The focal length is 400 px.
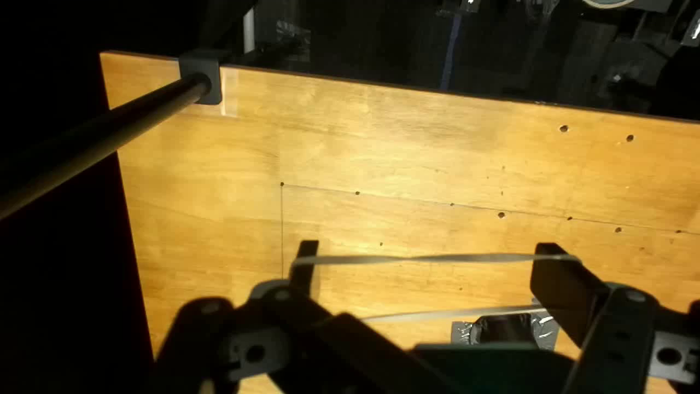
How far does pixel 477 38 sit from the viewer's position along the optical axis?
3.903 ft

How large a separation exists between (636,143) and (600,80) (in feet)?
2.871

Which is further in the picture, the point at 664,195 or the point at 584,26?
the point at 584,26

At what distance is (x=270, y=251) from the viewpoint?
1.954 feet

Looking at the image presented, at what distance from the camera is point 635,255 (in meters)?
0.559

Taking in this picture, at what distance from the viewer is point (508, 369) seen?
8.9cm

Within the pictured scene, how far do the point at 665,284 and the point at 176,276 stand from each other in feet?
2.381

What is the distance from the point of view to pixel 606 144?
19.47 inches

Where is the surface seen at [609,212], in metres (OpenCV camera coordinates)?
(0.343, 0.017, 0.535)

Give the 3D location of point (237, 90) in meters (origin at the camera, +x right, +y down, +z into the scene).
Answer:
(-0.139, -0.133, 0.489)

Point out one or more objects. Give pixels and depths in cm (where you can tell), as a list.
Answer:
- elastic (355, 260)
- dark tube (147, 114): 33.8 cm
- black bracket (203, 63): 46.9 cm

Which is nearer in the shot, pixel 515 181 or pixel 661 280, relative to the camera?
pixel 515 181

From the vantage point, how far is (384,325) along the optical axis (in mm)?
634

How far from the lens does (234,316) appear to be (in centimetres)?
11.1

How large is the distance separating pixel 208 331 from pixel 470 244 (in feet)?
1.676

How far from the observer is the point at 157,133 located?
0.522 m

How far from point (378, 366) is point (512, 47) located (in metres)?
1.306
